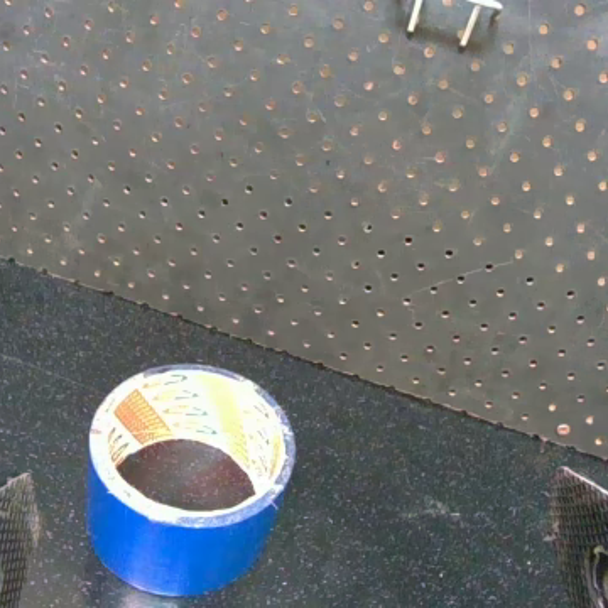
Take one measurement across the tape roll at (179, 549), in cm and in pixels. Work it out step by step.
Physical span ≈ 8.0 cm
Opposite edges: (88, 476), (285, 484)
Apparent span = √((285 - 88)² + (484 - 476)²) = 197 px
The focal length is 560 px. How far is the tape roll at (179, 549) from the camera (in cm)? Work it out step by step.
Distance = focal length × physical span / apparent span = 560 × 8.0 / 197 = 22.7 cm
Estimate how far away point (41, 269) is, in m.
0.40
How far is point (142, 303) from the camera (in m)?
0.39
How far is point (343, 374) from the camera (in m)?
0.38
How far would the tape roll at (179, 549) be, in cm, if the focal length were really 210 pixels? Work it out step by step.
Distance = focal length × physical span / apparent span = 210 × 8.0 / 197 = 8.5 cm
